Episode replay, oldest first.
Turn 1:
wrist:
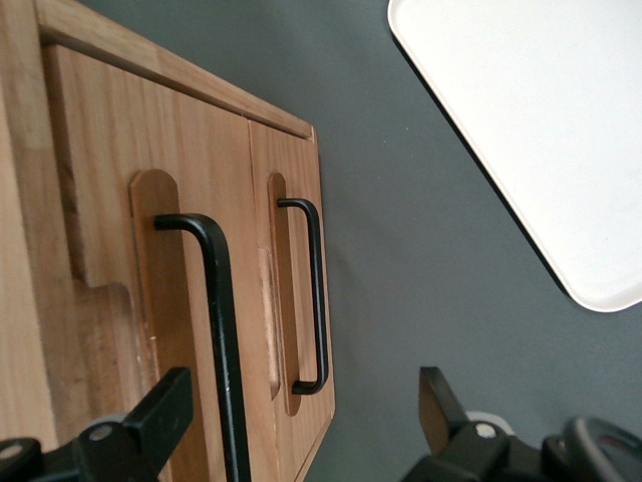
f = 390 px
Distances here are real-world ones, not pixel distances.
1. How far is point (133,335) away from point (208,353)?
About 0.052 m.
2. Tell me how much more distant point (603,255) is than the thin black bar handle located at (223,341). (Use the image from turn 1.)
About 0.194 m further away.
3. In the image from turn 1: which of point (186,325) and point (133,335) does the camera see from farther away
Farther: point (186,325)
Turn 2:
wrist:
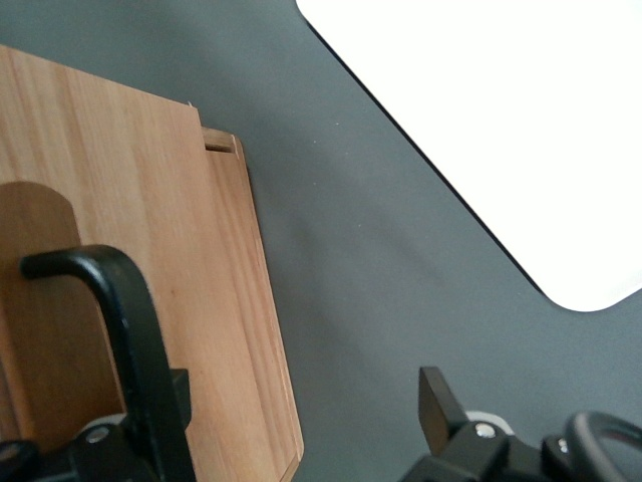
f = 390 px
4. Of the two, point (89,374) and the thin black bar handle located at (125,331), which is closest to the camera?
The closer one is the thin black bar handle located at (125,331).
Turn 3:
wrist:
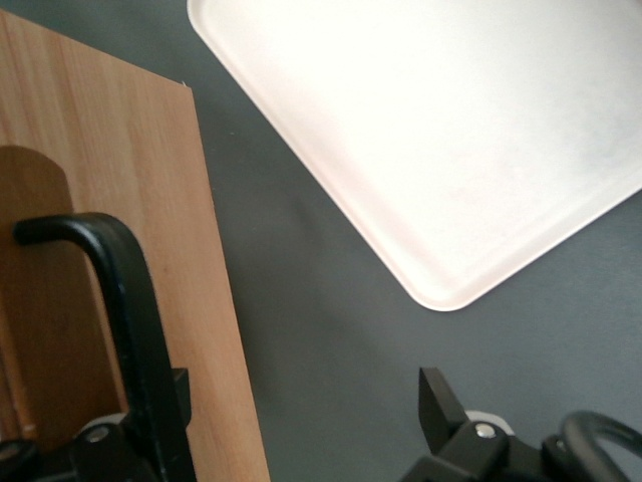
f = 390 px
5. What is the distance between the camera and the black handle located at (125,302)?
The depth is 0.099 m.
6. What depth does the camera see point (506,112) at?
It's roughly 0.307 m from the lens.
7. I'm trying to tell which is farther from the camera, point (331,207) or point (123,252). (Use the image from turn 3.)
That would be point (331,207).
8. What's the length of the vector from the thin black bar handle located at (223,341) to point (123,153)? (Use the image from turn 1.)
It comes to 0.093 m.
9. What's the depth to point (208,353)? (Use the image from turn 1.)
0.210 m or so.
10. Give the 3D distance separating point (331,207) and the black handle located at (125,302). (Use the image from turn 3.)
roughly 0.272 m
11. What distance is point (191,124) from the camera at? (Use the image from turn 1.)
Estimated at 0.212 m.
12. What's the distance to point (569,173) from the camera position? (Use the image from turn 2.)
Roughly 0.302 m from the viewpoint.
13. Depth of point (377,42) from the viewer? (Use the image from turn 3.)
I'd say 0.325 m.
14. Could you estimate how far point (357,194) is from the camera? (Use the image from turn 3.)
Depth: 0.350 m.
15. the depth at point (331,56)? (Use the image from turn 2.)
0.344 m or so.
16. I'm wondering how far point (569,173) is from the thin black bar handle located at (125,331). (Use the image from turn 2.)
Around 0.326 m.
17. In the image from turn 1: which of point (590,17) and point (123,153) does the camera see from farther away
It would be point (590,17).
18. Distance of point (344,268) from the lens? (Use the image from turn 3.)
Depth: 0.368 m.
